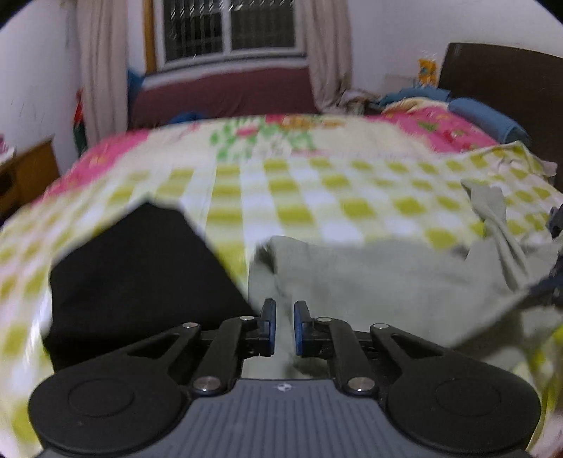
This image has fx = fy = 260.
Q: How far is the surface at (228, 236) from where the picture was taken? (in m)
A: around 0.347 m
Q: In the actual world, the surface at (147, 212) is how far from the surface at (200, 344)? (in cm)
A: around 28.2 cm
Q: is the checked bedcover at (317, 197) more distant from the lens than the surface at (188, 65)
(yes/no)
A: no
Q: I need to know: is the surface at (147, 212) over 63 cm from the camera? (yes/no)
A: no
